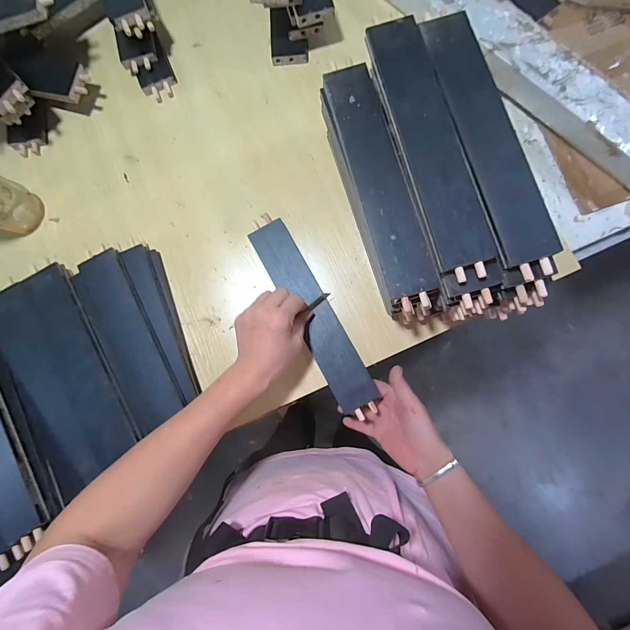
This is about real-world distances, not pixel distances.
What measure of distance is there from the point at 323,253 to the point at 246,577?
0.376 m

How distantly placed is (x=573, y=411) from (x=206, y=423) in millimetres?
1499

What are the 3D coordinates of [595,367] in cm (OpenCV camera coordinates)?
(114.0, 21.1, 130.6)

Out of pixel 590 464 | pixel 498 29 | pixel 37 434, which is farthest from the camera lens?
pixel 590 464

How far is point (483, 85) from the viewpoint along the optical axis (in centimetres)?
34.0

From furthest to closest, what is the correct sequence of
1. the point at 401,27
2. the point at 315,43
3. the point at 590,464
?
the point at 590,464 → the point at 315,43 → the point at 401,27

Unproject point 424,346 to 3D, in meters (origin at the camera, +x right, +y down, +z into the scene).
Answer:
(0.416, 0.119, 1.225)

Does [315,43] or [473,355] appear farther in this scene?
[473,355]

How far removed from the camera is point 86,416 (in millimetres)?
401

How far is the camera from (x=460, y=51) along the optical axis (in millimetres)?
346

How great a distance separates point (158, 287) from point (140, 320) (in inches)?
2.17

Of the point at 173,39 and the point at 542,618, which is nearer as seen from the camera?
the point at 542,618

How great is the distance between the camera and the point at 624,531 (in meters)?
1.208

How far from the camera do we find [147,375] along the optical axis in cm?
41.8

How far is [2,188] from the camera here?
44.6 cm

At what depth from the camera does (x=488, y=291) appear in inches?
13.14

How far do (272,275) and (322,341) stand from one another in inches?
4.65

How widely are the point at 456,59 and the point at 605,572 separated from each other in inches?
68.08

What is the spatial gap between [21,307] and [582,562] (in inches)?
71.28

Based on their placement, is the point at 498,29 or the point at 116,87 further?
the point at 116,87

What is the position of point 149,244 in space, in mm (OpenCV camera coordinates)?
(-251, -107, 487)

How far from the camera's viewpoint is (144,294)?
0.443 m

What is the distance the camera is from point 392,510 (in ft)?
1.204
